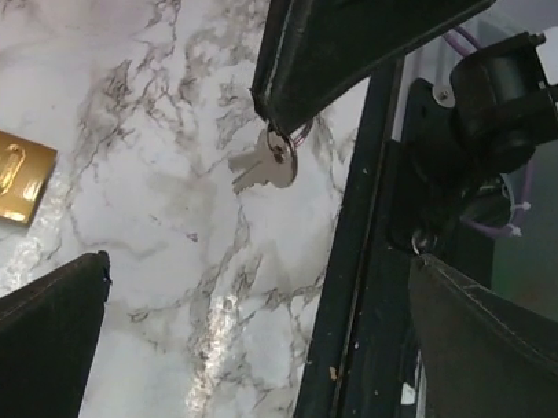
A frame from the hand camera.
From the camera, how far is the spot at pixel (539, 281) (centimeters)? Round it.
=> 52cm.
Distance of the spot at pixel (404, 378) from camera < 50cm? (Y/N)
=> Y
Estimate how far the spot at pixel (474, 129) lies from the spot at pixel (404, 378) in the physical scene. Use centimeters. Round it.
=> 20cm
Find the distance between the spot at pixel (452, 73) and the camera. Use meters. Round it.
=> 0.43m, roughly.
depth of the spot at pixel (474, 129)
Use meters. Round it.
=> The spot at pixel (474, 129) sits about 0.41m away.
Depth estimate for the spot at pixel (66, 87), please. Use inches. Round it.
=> Estimated at 16in.
